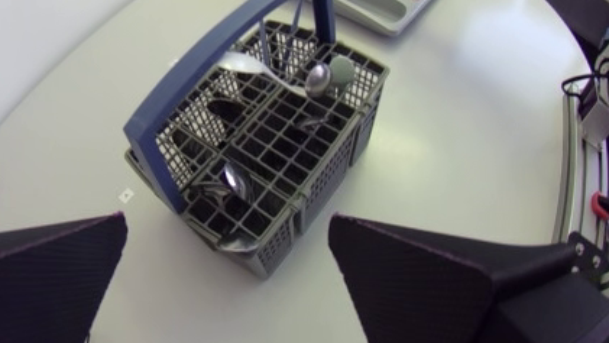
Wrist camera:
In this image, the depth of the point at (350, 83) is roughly 11 inches.
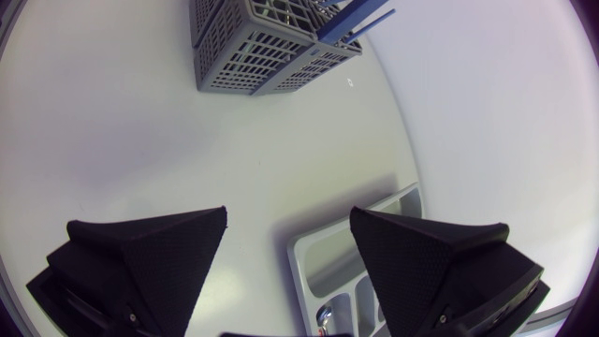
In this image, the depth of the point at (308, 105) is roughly 12 inches.
